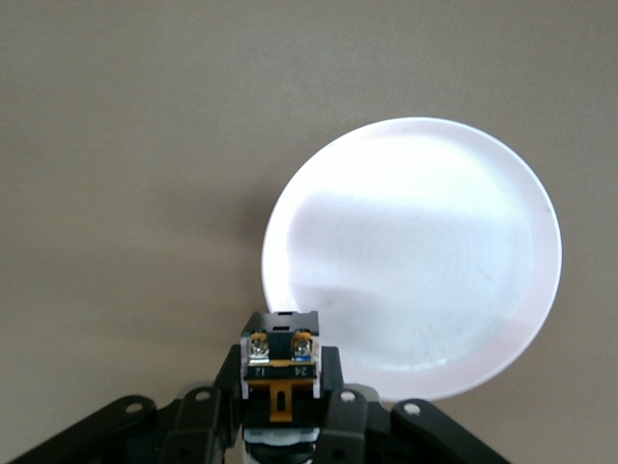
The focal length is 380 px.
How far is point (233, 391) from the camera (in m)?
0.127
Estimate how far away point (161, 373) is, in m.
0.288
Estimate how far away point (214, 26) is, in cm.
23.5
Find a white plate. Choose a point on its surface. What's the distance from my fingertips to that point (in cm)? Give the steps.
Where the fingertips would meet: at (286, 369), depth ≈ 16.4 cm
White plate: at (415, 232), depth ≈ 24.8 cm
Ahead = object depth - fingertip depth = 24.8 - 16.4 = 8.4 cm
Right of the fingertips ≈ 8.0 cm
Down from the fingertips ≈ -6.0 cm
Total distance = √(ahead² + right² + down²) = √(8.4² + 8.0² + (-6.0)²) = 13.1 cm
